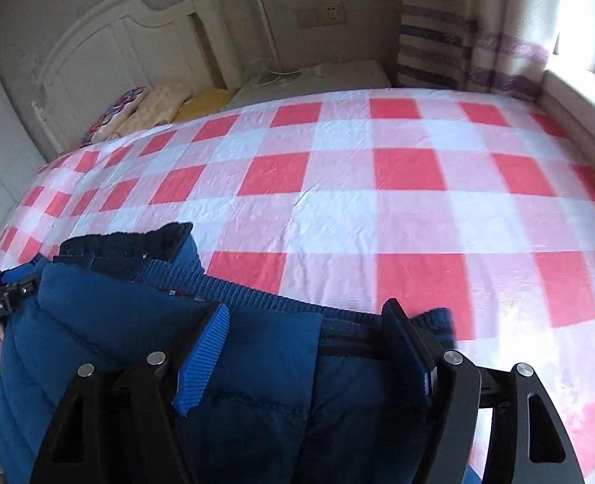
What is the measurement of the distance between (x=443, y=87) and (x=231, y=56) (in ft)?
2.567

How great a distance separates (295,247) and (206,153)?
189 millimetres

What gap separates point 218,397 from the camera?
10.0cm

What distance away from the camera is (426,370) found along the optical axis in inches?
2.69

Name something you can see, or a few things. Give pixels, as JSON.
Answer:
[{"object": "bright window ledge", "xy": [584, 106]}, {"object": "jacket", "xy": [113, 342]}, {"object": "hem", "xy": [242, 295]}]

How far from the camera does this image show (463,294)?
0.130 meters

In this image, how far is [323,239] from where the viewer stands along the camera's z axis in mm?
178

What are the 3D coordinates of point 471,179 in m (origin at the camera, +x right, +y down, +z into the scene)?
(0.142, -0.051, 0.179)

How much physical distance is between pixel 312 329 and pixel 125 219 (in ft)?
0.831

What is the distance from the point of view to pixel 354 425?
89 millimetres

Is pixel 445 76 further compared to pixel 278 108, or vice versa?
pixel 445 76

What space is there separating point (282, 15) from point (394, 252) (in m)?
1.017

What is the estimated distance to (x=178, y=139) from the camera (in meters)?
0.342

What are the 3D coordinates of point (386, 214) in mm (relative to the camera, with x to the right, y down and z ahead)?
(62, -19, 178)

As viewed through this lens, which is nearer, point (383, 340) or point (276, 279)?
point (383, 340)

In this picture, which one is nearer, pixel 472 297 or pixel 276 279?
pixel 472 297

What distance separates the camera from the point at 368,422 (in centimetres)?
8.9

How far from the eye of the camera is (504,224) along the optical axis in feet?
0.484
